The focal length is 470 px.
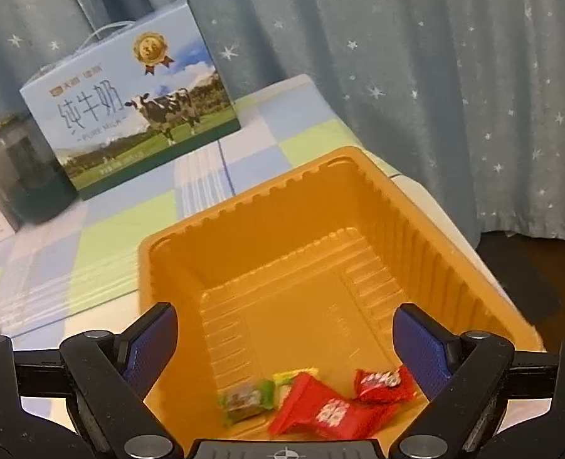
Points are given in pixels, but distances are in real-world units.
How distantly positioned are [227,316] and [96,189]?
0.395 m

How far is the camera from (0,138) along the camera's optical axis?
61.3 centimetres

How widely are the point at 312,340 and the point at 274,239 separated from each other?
111 millimetres

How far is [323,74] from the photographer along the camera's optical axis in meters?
0.874

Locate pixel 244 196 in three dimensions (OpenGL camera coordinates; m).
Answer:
(-0.033, 0.029, -0.415)

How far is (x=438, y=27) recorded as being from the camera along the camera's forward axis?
0.904m

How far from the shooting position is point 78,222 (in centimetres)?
63.8

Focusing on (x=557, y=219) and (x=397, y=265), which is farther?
(x=557, y=219)

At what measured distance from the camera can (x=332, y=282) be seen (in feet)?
1.279

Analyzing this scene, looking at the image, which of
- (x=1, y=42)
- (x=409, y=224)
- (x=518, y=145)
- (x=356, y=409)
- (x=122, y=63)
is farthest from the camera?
(x=518, y=145)

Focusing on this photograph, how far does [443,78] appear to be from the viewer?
0.972 m

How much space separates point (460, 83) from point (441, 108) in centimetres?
8.7

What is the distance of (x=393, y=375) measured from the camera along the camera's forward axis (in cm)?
28.0

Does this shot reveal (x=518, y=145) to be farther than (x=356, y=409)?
Yes

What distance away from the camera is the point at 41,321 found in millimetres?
482

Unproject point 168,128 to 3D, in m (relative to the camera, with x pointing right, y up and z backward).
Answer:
(-0.167, 0.146, -0.662)

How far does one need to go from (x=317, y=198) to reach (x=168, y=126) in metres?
0.334
